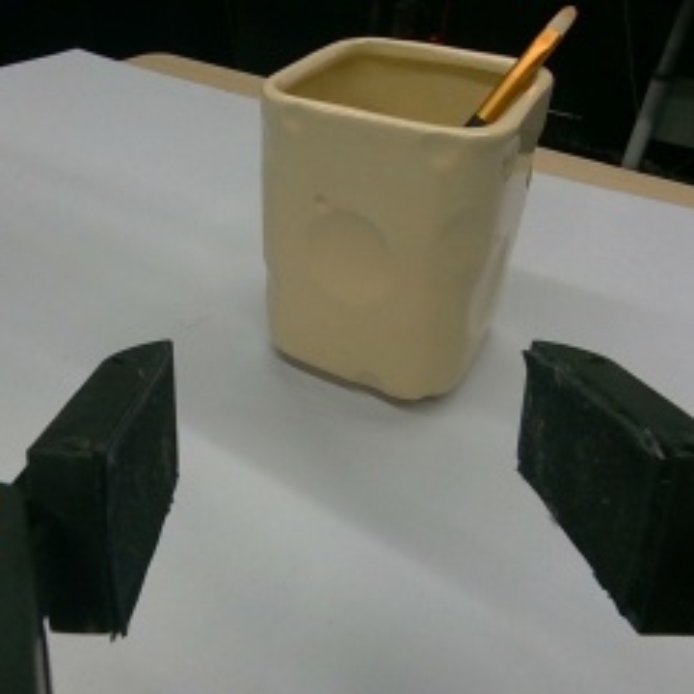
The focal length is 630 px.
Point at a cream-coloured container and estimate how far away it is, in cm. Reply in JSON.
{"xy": [394, 183], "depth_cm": 18.5}
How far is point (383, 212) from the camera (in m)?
0.192
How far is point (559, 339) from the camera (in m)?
0.273
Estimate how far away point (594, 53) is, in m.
1.602
